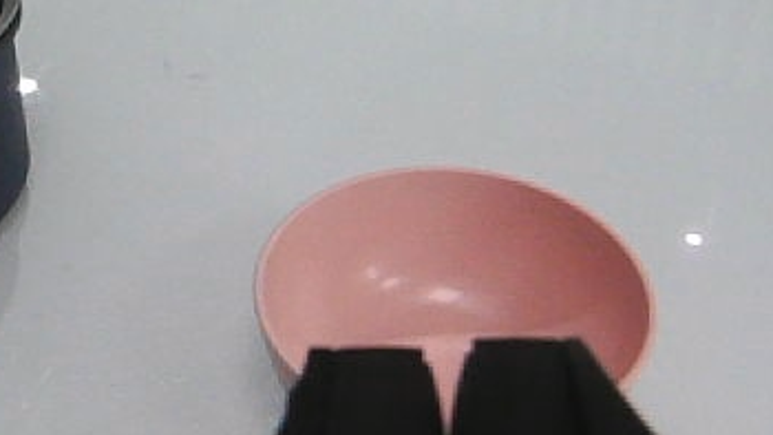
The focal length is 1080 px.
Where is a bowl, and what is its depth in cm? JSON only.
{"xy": [425, 259], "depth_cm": 42.7}
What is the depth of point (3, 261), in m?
0.448
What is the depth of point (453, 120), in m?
0.565
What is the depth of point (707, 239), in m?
0.497
